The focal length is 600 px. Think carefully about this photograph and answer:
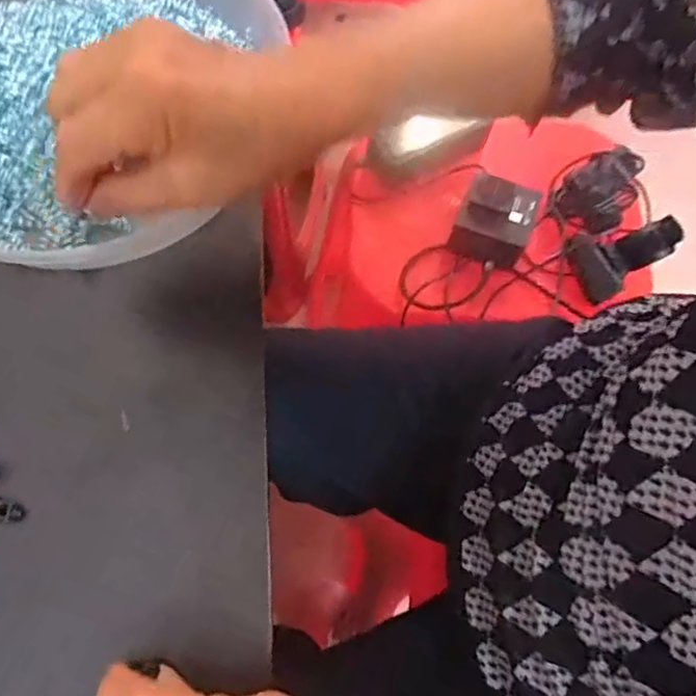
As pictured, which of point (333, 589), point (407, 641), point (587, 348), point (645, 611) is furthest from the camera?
point (333, 589)

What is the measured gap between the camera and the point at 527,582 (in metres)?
0.322

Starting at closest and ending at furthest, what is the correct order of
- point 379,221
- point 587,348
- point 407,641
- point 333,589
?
1. point 587,348
2. point 407,641
3. point 379,221
4. point 333,589

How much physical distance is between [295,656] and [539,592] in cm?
20.3

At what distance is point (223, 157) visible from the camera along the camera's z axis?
23.1 centimetres

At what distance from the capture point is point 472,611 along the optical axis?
35.6cm

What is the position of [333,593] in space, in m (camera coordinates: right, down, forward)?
(-0.022, 0.320, 0.783)

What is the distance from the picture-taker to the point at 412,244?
2.265ft

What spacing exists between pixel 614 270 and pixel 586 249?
32 mm

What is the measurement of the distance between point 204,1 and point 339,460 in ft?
1.140

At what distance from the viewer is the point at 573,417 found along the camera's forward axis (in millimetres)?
335

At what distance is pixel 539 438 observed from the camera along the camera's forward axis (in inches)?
13.61

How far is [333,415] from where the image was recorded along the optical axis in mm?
494

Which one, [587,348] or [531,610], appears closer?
[531,610]

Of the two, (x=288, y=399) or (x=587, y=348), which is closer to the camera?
(x=587, y=348)

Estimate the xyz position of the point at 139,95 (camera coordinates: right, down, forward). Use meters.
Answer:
(-0.074, -0.089, 0.207)

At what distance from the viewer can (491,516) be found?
0.352 metres

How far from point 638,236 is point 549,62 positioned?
1.180 ft

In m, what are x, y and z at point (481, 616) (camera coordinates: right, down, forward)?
(0.072, 0.151, 0.349)

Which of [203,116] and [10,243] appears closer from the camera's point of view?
[203,116]

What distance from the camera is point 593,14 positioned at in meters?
0.286

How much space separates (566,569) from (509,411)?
4.20 inches

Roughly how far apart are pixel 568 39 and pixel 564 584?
25.1cm
